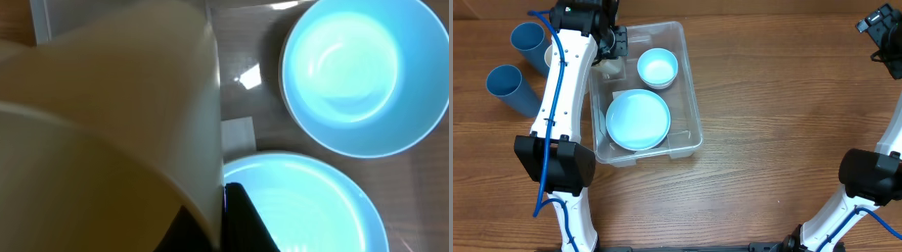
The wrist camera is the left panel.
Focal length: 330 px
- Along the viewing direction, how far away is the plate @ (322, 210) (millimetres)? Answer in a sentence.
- The depth of the plate @ (322, 210) is 292 mm.
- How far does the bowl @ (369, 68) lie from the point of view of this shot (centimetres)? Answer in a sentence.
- The distance between the lens and the bowl @ (369, 68) is 26.3 cm.
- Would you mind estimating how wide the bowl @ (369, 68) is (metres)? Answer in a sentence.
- In reality, the bowl @ (369, 68) is 0.121 m wide.
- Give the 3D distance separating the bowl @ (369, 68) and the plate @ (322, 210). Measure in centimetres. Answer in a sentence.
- From the bowl @ (369, 68) to the plate @ (322, 210) it is 13.1 cm.
